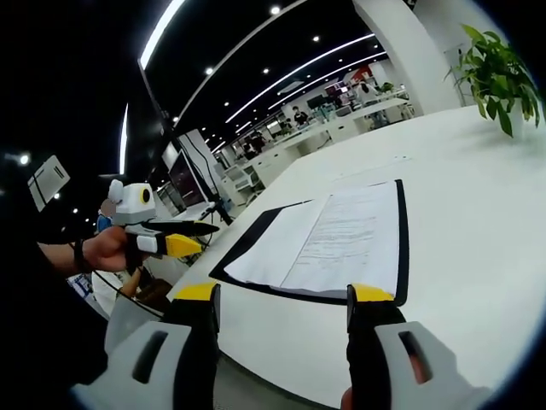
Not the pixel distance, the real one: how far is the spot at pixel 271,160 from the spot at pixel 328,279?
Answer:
9.1 feet.
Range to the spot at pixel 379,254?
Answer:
0.8 feet.
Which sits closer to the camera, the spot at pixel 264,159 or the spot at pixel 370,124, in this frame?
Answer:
The spot at pixel 264,159.
